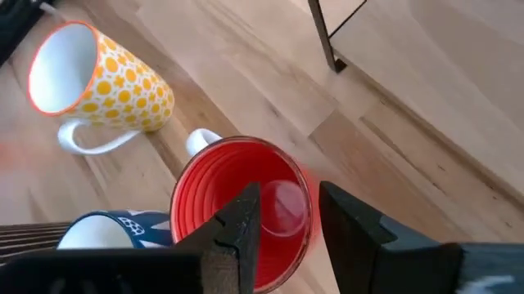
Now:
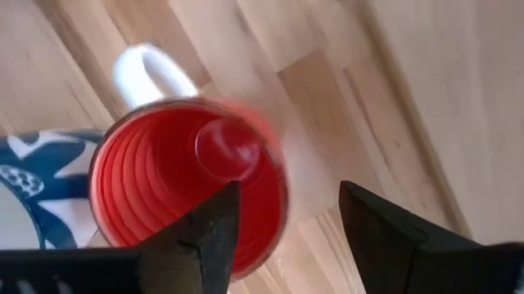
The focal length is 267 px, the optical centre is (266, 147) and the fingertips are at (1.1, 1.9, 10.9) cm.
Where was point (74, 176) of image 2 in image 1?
[164, 230]
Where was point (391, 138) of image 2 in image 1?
[431, 163]
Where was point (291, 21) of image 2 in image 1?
[310, 98]
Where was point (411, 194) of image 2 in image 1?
[490, 219]
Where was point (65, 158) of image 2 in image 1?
[159, 219]
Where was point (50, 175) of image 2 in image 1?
[149, 226]
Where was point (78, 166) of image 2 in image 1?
[166, 225]
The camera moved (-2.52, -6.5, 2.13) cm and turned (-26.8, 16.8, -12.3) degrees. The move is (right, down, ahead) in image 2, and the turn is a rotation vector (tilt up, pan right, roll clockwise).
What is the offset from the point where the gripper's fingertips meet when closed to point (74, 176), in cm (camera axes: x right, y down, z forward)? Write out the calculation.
Same point in image 1: (164, 230)
Lens distortion: small
With the camera's turn undone = (164, 230) rotated by (26.8, -16.8, 12.3) degrees = (57, 68)
Parallax in y = 68 - 176 = -108 px
Pixels from centre = 68 - 147 = -79 px
Depth = (focal length * move down - pixels from centre * move ahead) / parallax = (267 * (-6.5) - (-79) * 2.13) / (-108) = (-1735.5 - (-168.27)) / (-108) = -1567.23 / (-108) = 14.5 cm
Right of the camera ≈ -10.6 cm
Down from the camera ≈ 1.6 cm
Offset = (right, down, depth) - fingertips = (-10.6, 1.6, 14.5) - (1.1, 1.9, 10.9) = (-11.7, -0.3, 3.6) cm
Between the fingers? no
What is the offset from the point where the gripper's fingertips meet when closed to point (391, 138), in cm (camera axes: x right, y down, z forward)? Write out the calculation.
Same point in image 1: (431, 163)
Lens distortion: small
With the camera's turn undone = (431, 163) rotated by (26.8, -16.8, 12.3) degrees = (349, 64)
Parallax in y = 64 - 138 = -74 px
Pixels from centre = 64 - 147 = -83 px
Depth = (focal length * move down - pixels from centre * move ahead) / parallax = (267 * (-6.5) - (-83) * 2.13) / (-74) = (-1735.5 - (-176.79)) / (-74) = -1558.71 / (-74) = 21.1 cm
Right of the camera ≈ 10.0 cm
Down from the camera ≈ -0.8 cm
Offset = (right, down, depth) - fingertips = (10.0, -0.8, 21.1) - (1.1, 1.9, 10.9) = (8.9, -2.7, 10.2) cm
Between the fingers? no
